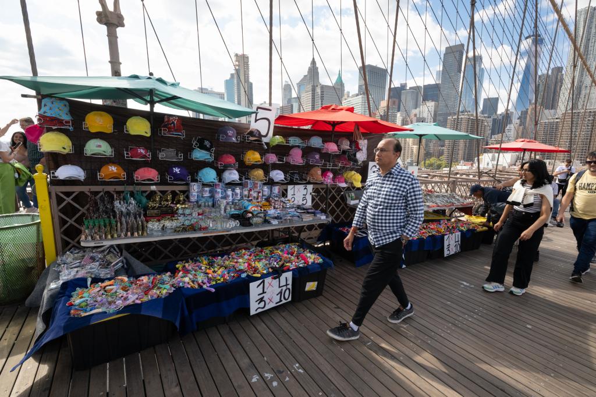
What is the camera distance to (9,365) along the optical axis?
2564 mm

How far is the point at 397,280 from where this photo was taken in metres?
3.34

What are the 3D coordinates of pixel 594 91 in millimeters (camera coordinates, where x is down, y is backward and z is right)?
(-6662, -16766, 18397)

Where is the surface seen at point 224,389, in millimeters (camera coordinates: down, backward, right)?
(1688, -2393, -647)

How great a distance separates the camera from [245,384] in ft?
8.04

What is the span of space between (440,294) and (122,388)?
425 cm

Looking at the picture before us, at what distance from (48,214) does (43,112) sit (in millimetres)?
1301

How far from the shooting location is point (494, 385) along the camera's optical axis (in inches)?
101

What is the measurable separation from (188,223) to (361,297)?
2.40 meters

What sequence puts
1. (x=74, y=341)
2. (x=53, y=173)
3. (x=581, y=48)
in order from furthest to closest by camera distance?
(x=581, y=48), (x=53, y=173), (x=74, y=341)

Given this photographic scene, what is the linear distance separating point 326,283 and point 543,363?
2712 mm

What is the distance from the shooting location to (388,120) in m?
8.41

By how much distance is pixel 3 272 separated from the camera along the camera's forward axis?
333 centimetres

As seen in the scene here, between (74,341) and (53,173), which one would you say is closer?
(74,341)

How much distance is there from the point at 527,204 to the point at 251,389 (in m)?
4.28

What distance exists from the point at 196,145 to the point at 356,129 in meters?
3.45

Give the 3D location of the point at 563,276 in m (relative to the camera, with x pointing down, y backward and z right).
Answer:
(1.49, -5.13, 5.03)

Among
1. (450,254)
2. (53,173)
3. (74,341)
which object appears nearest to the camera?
(74,341)

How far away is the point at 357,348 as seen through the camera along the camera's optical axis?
2.97m

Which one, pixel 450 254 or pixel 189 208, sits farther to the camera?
pixel 450 254

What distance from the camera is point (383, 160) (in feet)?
9.08

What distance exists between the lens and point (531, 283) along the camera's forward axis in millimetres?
4812

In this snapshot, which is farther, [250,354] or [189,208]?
[189,208]
